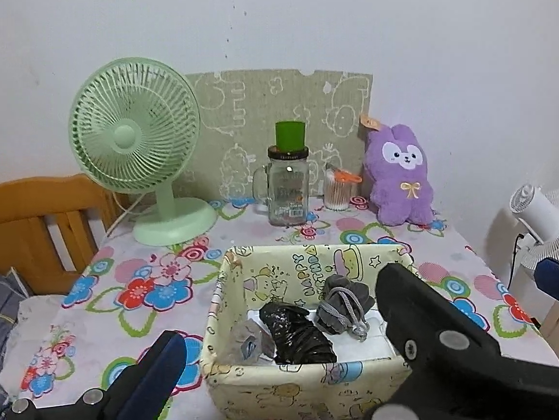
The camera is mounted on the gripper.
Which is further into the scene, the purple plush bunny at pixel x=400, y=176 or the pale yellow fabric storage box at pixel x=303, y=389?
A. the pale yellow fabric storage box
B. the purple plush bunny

B

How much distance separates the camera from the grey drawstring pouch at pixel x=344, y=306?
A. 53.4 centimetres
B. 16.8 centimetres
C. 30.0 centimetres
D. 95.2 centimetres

C

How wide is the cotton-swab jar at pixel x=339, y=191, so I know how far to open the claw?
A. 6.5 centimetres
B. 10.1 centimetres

A

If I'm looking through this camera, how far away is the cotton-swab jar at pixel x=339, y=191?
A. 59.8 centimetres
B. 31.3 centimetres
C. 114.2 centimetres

A

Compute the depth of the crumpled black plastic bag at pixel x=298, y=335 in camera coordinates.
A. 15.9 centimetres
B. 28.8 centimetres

B

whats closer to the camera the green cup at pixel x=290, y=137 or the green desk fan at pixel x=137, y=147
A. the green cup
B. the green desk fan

B

